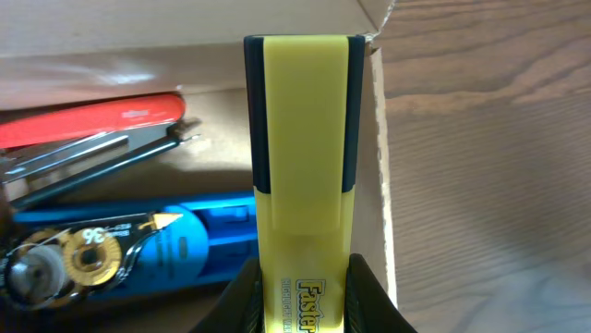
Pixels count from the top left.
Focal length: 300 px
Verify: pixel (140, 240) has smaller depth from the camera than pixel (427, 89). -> Yes.
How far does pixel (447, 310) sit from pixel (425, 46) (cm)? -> 23.1 cm.
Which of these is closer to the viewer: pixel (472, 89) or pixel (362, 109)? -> Pixel (362, 109).
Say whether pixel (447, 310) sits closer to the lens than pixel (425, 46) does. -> No.
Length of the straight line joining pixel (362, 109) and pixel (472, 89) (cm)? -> 17.6 cm.
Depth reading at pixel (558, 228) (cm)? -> 29.7 cm.
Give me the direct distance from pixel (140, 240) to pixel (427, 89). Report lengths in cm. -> 22.4 cm.
